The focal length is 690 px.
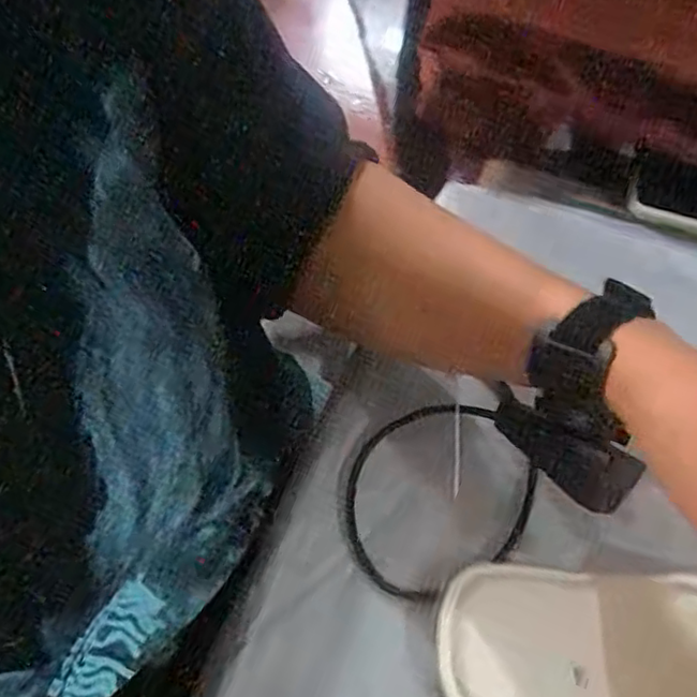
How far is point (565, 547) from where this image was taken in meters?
0.381

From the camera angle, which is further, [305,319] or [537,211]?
[537,211]

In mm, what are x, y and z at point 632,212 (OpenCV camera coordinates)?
(196, -94, 475)

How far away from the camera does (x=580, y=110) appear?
44.5cm

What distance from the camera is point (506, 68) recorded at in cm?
44.4

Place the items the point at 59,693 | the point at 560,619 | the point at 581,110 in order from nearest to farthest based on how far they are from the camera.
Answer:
the point at 59,693
the point at 560,619
the point at 581,110

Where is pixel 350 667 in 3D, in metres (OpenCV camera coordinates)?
(0.001, 0.165, 0.357)

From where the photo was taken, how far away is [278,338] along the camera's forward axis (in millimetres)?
366

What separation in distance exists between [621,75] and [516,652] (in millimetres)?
328

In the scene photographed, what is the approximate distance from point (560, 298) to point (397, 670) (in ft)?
0.669

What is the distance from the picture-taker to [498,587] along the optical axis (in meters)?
0.353

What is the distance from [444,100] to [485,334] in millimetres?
238

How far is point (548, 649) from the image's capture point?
343mm

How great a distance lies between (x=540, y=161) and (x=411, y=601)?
12.51 inches

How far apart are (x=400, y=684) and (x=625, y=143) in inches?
14.05

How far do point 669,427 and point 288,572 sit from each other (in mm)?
211

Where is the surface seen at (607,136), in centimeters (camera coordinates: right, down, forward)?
(17.0, -13.9, 45.2)

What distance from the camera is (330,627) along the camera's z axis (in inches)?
14.42

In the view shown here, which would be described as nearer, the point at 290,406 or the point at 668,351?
the point at 668,351

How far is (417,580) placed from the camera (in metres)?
0.367

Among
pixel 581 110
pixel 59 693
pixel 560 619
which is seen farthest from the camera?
pixel 581 110

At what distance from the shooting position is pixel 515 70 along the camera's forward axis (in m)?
0.442
